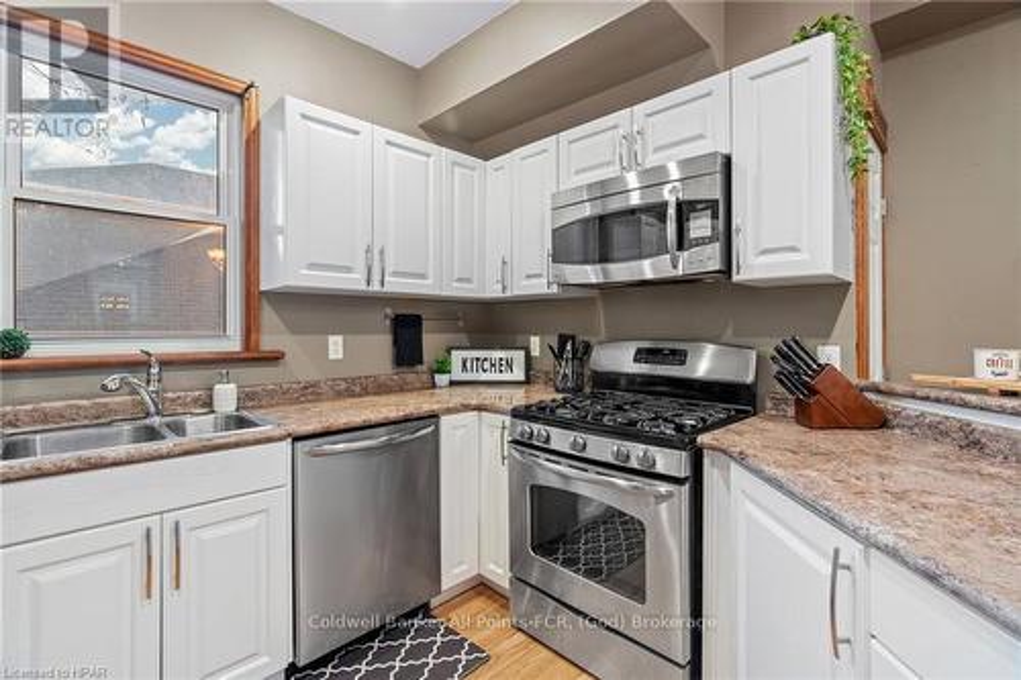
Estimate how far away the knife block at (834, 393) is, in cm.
154.2
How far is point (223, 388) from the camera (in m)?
1.961
